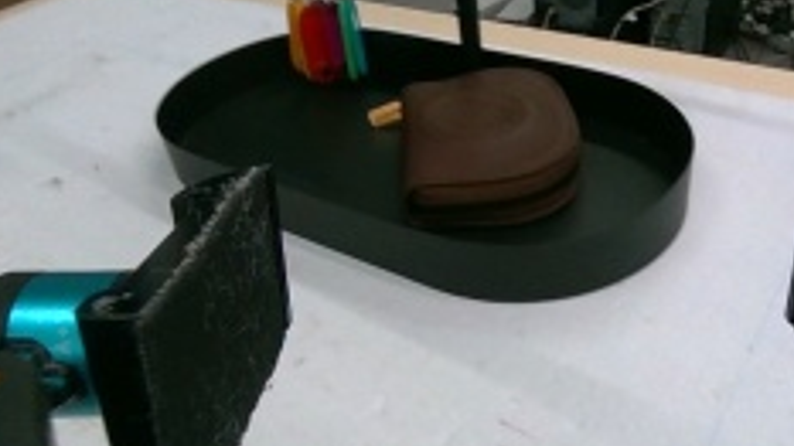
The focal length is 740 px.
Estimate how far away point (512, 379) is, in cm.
26.9
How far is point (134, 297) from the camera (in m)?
0.073
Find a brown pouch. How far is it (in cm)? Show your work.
Position in the image: (492, 148)
Opposite edges: (403, 146), (581, 146)
Span in the image = 581 - 403 = 178 px
Physical span: about 8.4 cm
Depth = focal length * physical span / span in the image = 740 * 8.4 / 178 = 34.9 cm
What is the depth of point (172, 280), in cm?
7.6
